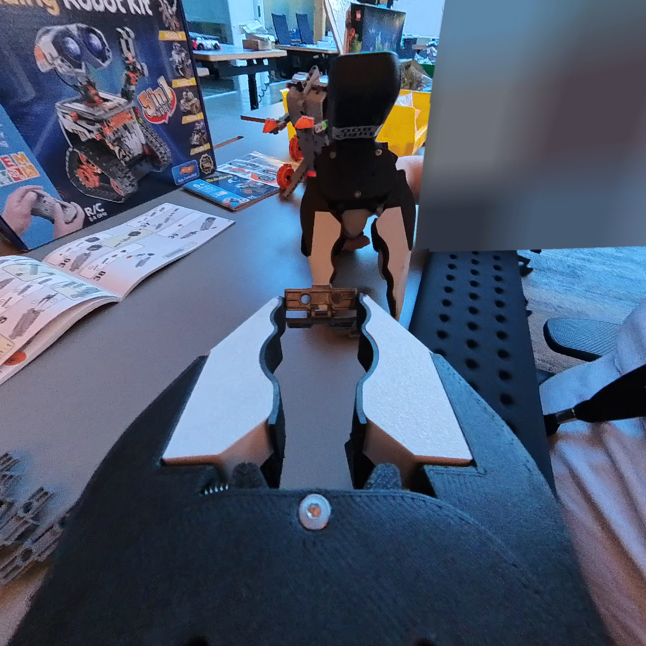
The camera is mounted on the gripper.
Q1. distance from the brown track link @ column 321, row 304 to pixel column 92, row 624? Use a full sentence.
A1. distance from the brown track link @ column 321, row 304 to pixel column 92, row 624 is roughly 12.0 cm

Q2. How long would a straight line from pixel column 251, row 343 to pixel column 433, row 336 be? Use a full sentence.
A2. Between pixel column 251, row 343 and pixel column 433, row 336, the distance is 17.2 cm.

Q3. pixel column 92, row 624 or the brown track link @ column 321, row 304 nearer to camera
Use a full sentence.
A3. Of pixel column 92, row 624 and the brown track link @ column 321, row 304, the camera is closer to pixel column 92, row 624.

